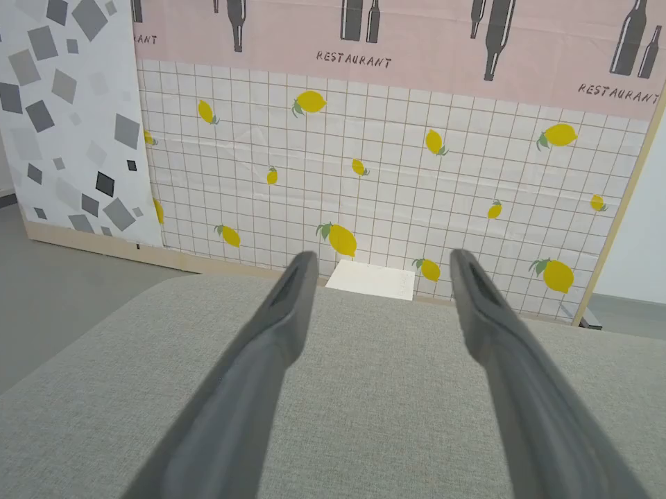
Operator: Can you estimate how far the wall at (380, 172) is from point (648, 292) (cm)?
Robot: About 95.6 centimeters
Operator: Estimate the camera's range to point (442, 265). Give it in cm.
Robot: About 91.6 centimeters
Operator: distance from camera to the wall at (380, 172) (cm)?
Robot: About 85.7 centimeters
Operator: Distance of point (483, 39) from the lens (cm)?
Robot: About 68.2 centimeters
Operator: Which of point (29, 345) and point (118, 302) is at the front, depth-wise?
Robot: Point (29, 345)
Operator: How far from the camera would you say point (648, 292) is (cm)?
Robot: About 96.8 centimeters
